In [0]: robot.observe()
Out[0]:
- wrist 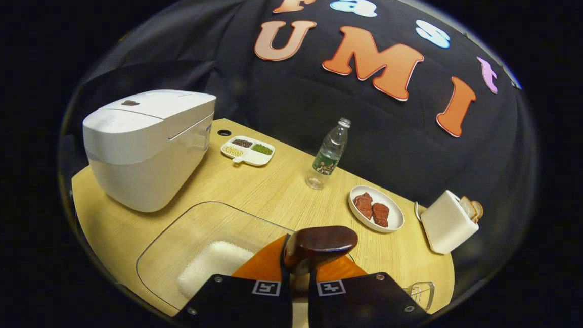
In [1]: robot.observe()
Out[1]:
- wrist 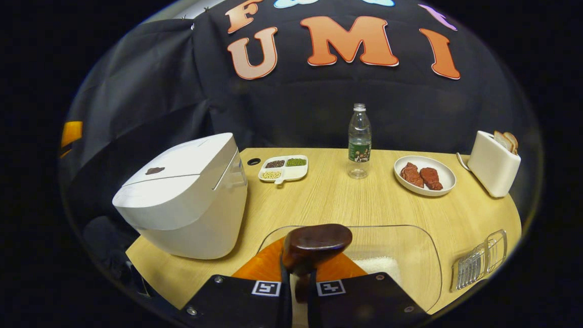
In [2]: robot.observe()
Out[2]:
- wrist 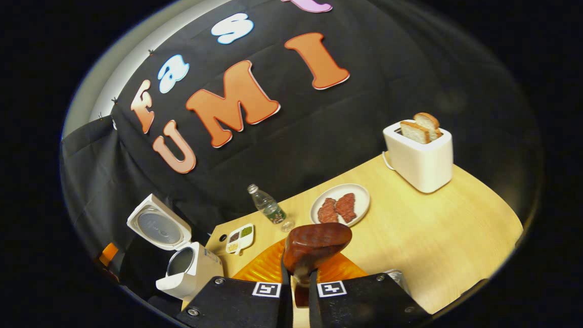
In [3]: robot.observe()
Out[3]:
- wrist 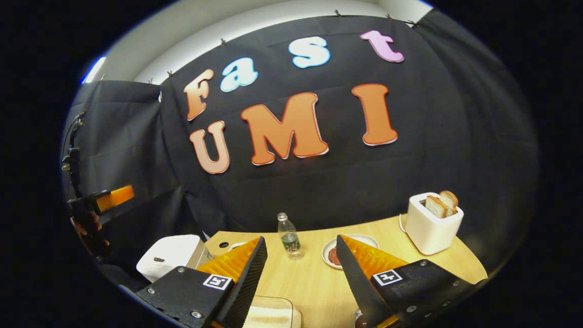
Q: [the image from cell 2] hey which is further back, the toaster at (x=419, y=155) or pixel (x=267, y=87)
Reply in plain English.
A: Pixel (x=267, y=87) is the farther one.
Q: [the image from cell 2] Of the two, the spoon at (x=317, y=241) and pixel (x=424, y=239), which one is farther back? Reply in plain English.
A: I think pixel (x=424, y=239).
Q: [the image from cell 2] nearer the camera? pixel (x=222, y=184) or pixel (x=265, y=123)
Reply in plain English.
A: Pixel (x=265, y=123) is nearer.
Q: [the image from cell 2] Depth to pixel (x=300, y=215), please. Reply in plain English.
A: I'd estimate 59.1 cm.
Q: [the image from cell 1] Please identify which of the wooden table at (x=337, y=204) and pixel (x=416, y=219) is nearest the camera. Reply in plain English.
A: Pixel (x=416, y=219) is nearer the lens.
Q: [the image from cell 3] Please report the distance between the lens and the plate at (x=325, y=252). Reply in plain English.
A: Roughly 50.5 cm from the viewpoint.
